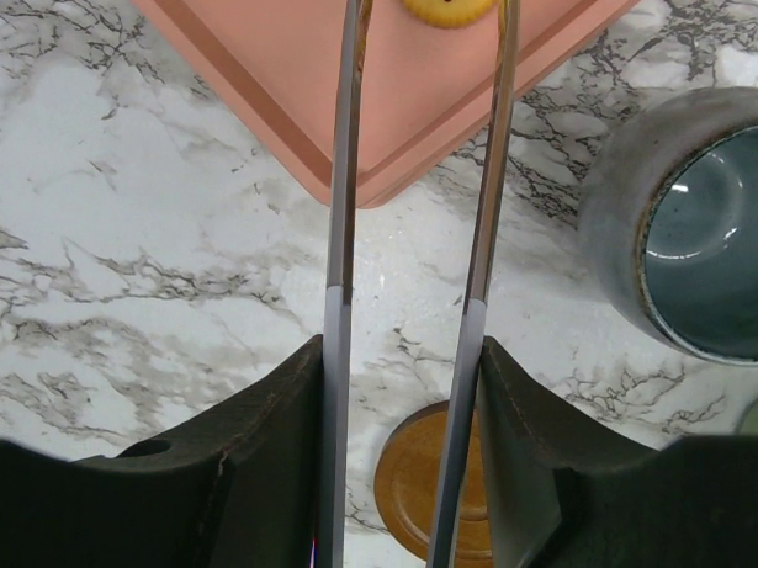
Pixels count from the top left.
Prompt: If someone pokes the left side of the yellow cookie from the camera's perspective, does it slide closer or farther with respect to the grey-blue mug?
Response: Closer

Prompt: Hauling the yellow cookie over to the grey-blue mug, which side of the yellow cookie is the trailing side, left or right?
Response: Left

